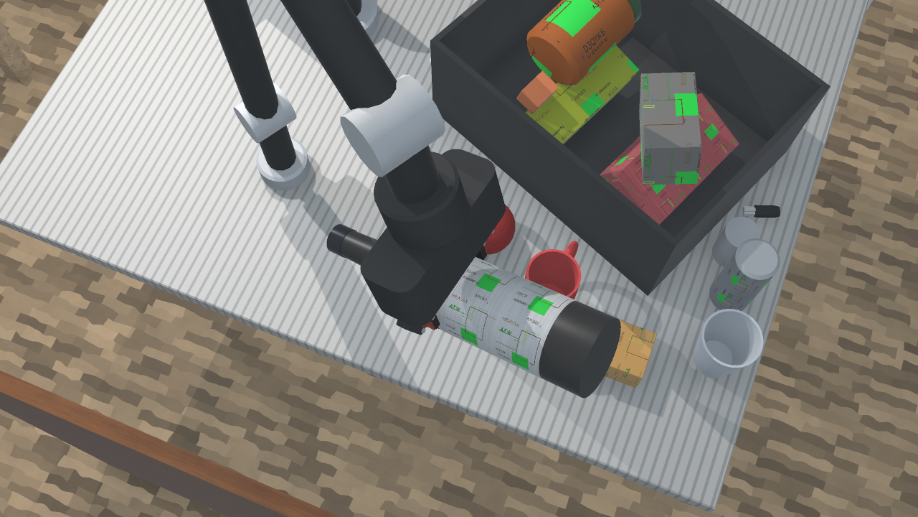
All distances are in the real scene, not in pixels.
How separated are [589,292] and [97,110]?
0.738m

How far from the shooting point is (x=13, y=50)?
2.331m

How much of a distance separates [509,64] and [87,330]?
1.290m

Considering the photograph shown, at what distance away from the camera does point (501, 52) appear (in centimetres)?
138.2

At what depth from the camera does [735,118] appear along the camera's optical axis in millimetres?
1353

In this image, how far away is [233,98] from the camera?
1366mm

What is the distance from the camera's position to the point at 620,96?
1.366 m

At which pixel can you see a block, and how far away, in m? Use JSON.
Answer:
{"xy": [537, 92], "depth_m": 1.194}

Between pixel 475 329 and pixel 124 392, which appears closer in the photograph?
pixel 475 329

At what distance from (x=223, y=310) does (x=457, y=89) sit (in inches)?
16.57

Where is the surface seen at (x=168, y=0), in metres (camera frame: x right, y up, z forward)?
(-0.435, 0.386, 1.429)

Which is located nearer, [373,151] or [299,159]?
[373,151]

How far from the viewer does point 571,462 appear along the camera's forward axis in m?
2.066

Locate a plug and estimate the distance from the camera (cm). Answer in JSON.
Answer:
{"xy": [762, 211], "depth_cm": 129.0}

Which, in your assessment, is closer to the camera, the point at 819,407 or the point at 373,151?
the point at 373,151

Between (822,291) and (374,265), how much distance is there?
1.699 metres

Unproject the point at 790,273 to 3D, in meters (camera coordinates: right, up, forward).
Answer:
(0.775, -0.036, 2.230)

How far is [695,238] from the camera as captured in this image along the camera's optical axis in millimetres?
1211

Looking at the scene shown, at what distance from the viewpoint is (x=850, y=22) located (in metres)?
1.418
